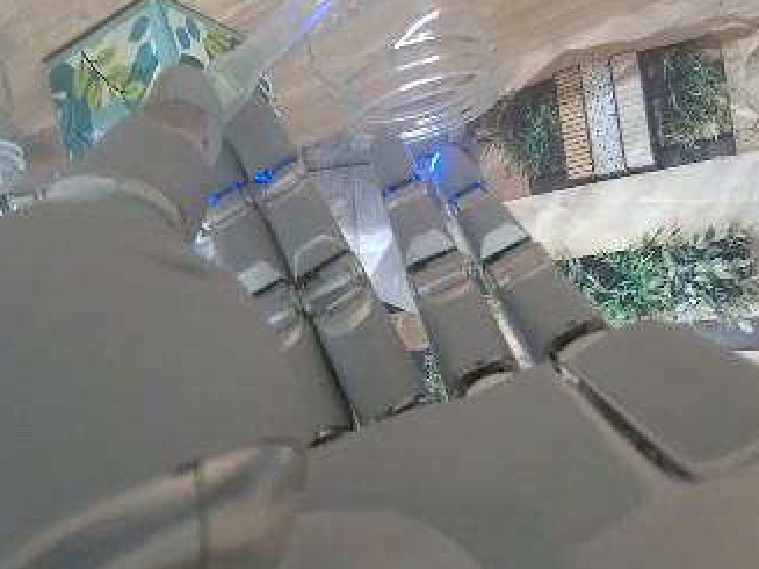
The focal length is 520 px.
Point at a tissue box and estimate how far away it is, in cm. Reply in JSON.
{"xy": [154, 35], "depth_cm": 32.7}
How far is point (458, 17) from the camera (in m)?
0.250
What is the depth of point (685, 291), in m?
0.564
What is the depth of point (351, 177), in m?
0.736
